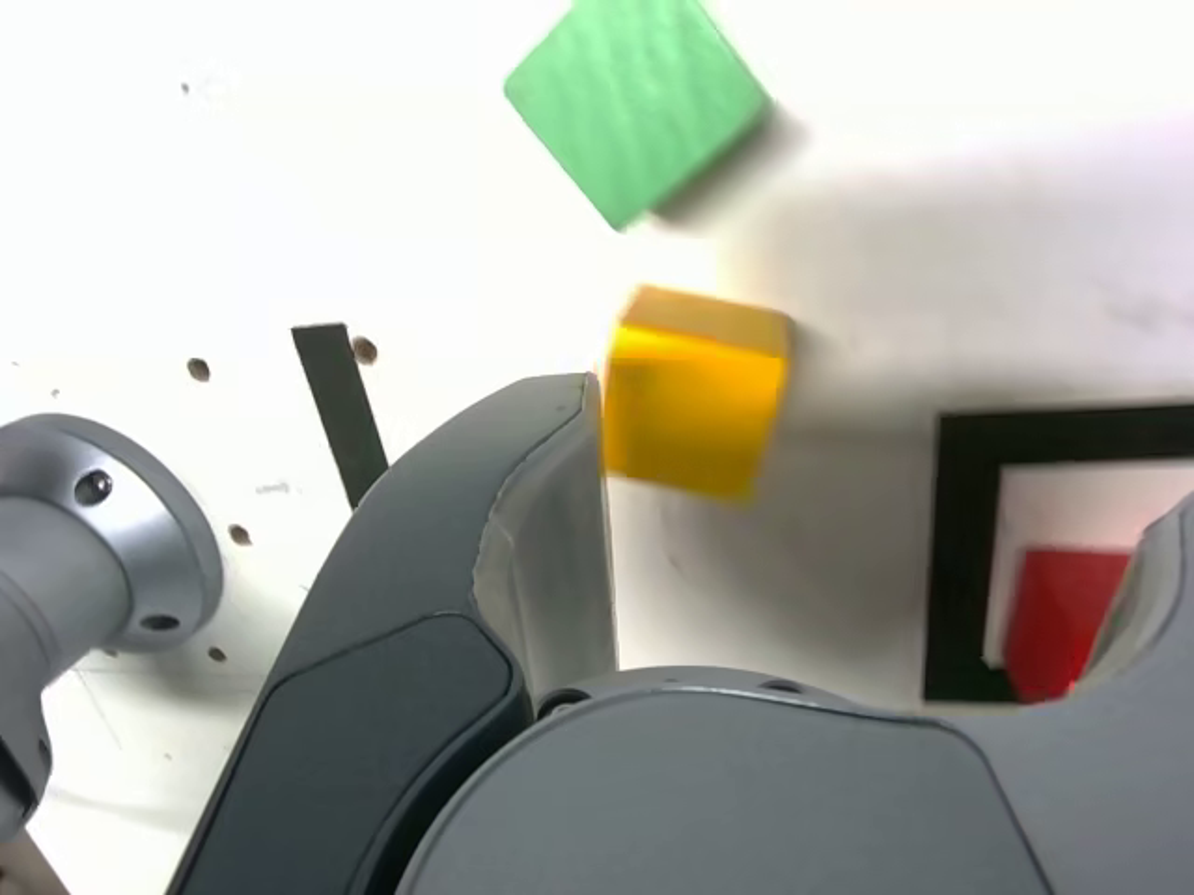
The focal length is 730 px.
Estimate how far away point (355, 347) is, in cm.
22.9
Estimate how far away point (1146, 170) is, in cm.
16.4
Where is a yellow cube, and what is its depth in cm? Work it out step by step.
Location: (694, 416)
Endpoints: (605, 373), (776, 411)
Size in the image = sqrt((776 - 605)^2 + (411 - 373)^2) = 175 px
True size ≈ 4.0 cm
Depth = focal length * true size / size in the image = 730 * 4.0 / 175 = 16.7 cm
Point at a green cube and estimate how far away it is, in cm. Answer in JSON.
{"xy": [638, 103], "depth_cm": 14.4}
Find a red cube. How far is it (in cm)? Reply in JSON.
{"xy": [1064, 618], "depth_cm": 18.3}
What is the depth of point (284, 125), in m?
0.203
